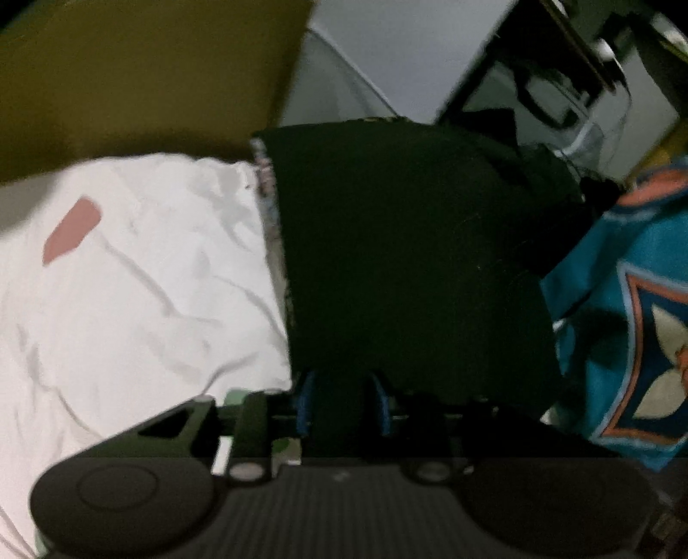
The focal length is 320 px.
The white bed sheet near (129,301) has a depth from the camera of 206 millimetres.
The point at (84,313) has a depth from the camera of 187 millimetres.
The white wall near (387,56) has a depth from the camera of 262 millimetres.
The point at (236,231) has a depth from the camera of 264 millimetres.
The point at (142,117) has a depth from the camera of 241 millimetres.
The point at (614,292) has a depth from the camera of 213 millimetres.
